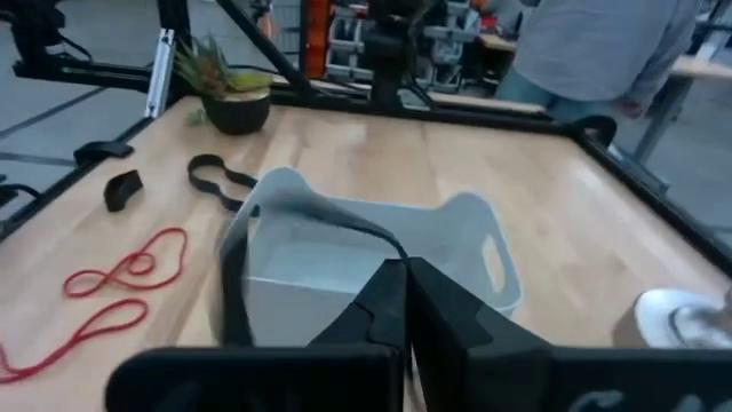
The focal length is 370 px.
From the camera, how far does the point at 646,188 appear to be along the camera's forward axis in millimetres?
535

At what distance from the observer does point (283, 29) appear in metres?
2.460

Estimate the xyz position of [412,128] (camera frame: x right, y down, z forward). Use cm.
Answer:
(7.8, -13.8, 64.6)

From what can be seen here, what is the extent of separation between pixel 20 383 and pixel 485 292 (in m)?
0.313

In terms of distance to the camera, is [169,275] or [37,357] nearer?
[37,357]

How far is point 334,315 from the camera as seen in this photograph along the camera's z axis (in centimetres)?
22.3

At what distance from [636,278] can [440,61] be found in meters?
1.959

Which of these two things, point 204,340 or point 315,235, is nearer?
point 204,340

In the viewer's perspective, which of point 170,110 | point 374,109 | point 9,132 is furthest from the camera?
point 9,132

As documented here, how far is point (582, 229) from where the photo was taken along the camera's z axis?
0.449 m

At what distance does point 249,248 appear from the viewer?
28.3 centimetres

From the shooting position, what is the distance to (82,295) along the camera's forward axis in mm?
283

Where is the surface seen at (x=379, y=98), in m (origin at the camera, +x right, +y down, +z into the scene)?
(0.021, -0.197, 0.672)

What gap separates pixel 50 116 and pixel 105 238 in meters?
2.626

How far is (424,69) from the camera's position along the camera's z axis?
217.5cm

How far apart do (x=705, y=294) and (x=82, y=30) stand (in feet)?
13.039

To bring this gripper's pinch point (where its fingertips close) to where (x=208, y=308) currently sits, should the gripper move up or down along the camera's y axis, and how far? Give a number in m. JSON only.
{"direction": "down", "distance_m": 0.060}

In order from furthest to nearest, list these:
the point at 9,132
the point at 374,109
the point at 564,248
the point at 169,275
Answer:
the point at 9,132 > the point at 374,109 > the point at 564,248 > the point at 169,275

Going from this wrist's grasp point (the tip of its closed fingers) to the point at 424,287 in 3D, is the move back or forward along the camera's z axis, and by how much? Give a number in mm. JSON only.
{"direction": "back", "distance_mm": 28}

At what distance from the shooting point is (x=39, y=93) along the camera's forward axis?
8.134ft

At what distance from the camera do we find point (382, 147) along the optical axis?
573 mm

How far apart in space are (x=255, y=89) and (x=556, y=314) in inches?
18.37

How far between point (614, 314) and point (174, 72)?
68.2cm

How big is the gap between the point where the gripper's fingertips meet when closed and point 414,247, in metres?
0.250

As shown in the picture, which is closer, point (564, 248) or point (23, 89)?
point (564, 248)

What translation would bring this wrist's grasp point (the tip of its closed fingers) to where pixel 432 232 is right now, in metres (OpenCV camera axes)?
(0.051, 0.005, 0.238)

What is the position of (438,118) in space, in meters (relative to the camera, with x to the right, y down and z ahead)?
(0.132, -0.166, 0.686)
